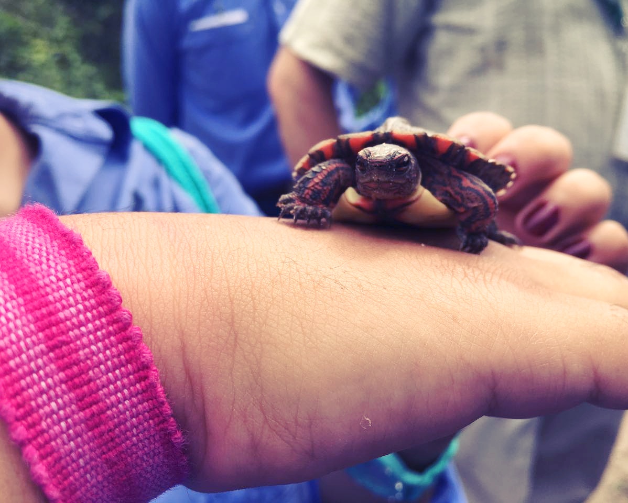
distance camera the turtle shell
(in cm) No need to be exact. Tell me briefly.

12 cm.

